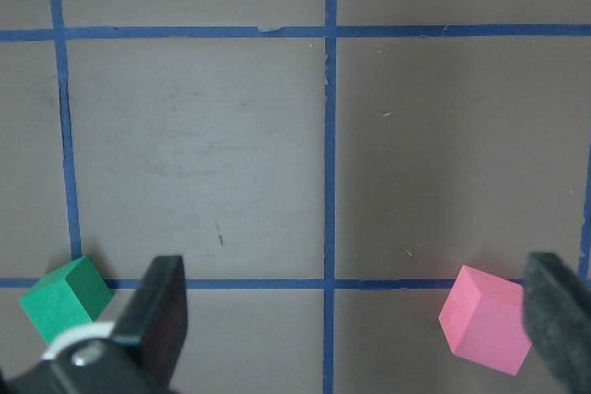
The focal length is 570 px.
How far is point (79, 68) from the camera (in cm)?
50.1
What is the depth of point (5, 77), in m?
0.503
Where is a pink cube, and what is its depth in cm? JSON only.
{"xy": [479, 318], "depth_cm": 46.9}
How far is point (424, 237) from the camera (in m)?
0.527
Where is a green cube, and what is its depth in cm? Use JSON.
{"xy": [70, 296], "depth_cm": 48.0}
